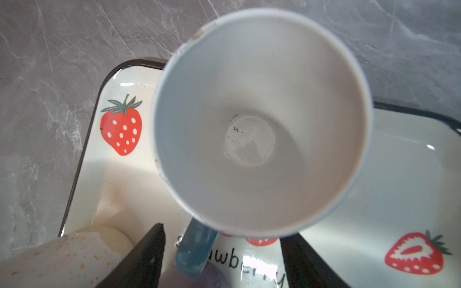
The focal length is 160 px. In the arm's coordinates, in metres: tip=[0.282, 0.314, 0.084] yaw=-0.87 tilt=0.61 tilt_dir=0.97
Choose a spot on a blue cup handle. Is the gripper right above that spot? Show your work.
Blue cup handle: at (194, 249)
Where the gripper would land: (223, 231)
Error right in the image ≈ -0.010 m
Error up in the image ≈ 0.001 m
Image right, in the arm's axes = (cos(yaw), sin(yaw)) = (cos(-0.87), sin(-0.87)) = (0.645, -0.764)
Image up, in the arm's axes = (-sin(yaw), cos(yaw)) = (0.764, 0.645)
Move = error right · image right + error up · image up = -0.010 · (0.645, -0.764) + 0.001 · (0.764, 0.645) = (-0.006, 0.008) m
New position = tip + move = (0.282, 0.314) + (-0.006, 0.008) = (0.276, 0.322) m
Length of the move = √((-0.006)² + 0.008²) = 0.010 m
Lined up (within 0.02 m)? 0.010 < 0.02, so yes
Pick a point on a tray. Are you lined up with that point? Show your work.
Tray: at (399, 174)
Where the gripper would land: (223, 231)
Error right in the image ≈ 0.143 m
Error up in the image ≈ 0.027 m
Image right, in the arm's axes = (cos(yaw), sin(yaw)) = (cos(-0.87), sin(-0.87)) = (0.645, -0.764)
Image up, in the arm's axes = (-sin(yaw), cos(yaw)) = (0.764, 0.645)
Move = error right · image right + error up · image up = 0.143 · (0.645, -0.764) + 0.027 · (0.764, 0.645) = (0.113, -0.092) m
New position = tip + move = (0.282, 0.314) + (0.113, -0.092) = (0.395, 0.222) m
Length of the move = √(0.113² + (-0.092)²) = 0.146 m
Lined up (within 0.02 m)? 0.146 ≥ 0.02, so no
